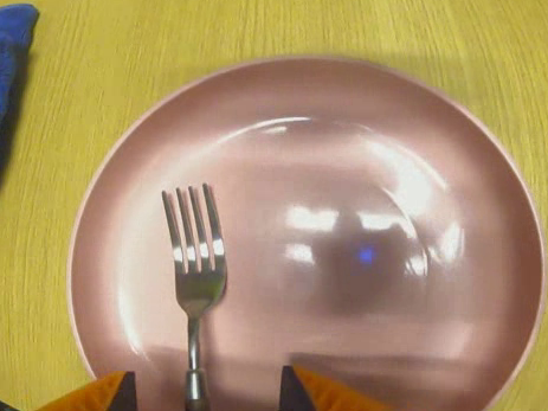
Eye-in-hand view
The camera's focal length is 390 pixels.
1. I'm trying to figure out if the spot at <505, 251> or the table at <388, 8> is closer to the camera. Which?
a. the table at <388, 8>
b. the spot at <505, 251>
b.
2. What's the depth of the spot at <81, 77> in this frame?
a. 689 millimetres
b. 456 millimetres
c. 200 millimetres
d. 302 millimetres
c.
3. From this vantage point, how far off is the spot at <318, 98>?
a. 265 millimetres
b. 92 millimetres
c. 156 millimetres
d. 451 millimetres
c.
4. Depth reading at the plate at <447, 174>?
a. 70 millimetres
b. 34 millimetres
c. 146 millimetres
c.
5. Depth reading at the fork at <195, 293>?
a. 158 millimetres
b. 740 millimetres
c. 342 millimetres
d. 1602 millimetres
a.
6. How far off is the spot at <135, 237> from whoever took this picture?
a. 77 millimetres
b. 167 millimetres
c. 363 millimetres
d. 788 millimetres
b.
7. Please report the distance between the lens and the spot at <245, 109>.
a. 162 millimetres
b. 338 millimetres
a.
